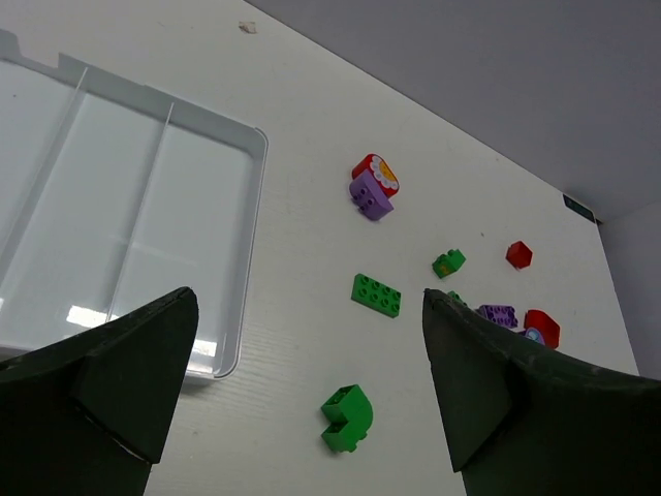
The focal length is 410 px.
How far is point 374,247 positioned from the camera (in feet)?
1.71

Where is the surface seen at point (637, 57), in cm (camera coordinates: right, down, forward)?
(46.8, -28.9, 59.6)

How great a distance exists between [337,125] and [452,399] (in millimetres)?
513

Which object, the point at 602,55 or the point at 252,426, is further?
the point at 602,55

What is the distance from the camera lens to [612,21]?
555 millimetres

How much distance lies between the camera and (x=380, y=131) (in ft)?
2.04

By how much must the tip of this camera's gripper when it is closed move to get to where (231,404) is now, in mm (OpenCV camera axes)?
(-76, 119, 211)

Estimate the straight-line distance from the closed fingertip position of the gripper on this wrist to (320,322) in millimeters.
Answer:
296

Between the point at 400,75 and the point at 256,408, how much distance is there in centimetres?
55.9

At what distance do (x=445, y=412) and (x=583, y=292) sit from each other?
0.77 metres

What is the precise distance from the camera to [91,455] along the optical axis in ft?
0.27

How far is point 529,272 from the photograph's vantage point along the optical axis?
26.82 inches

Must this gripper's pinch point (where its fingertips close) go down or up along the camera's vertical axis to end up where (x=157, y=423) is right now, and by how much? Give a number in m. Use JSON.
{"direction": "down", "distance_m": 0.032}

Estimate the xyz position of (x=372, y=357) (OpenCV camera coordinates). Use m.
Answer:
(0.056, 0.118, 0.456)

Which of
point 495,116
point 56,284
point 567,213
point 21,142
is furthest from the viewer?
point 567,213

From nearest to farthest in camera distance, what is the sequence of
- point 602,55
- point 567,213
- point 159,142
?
point 159,142 < point 602,55 < point 567,213

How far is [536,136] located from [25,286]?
31.50 inches

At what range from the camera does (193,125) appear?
1.446 feet

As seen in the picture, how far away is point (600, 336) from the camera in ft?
2.36

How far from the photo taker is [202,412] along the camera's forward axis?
346 mm

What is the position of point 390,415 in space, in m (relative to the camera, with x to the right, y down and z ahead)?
(0.074, 0.178, 0.439)

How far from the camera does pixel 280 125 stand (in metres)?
0.52

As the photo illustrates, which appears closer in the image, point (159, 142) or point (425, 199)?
point (159, 142)

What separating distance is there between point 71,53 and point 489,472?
50.7 centimetres

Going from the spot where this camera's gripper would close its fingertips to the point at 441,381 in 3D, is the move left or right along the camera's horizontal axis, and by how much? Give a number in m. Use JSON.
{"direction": "right", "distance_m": 0.042}

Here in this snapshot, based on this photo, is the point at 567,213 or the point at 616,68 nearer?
the point at 616,68

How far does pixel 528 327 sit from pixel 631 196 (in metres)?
0.49
